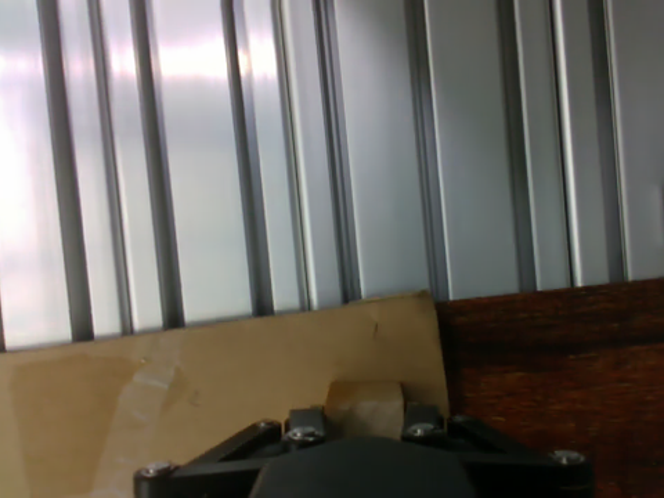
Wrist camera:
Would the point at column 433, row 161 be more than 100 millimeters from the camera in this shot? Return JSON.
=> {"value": true}
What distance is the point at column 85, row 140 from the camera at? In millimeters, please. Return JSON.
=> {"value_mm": 282}
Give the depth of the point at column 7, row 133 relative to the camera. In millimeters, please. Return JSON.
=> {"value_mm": 283}
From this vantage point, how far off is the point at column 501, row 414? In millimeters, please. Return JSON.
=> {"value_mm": 274}
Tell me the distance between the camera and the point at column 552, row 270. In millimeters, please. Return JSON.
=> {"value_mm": 273}
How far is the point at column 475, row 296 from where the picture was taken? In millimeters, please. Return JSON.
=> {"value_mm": 275}
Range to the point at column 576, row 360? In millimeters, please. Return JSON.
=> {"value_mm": 272}
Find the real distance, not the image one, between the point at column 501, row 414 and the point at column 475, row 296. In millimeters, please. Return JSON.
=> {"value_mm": 53}
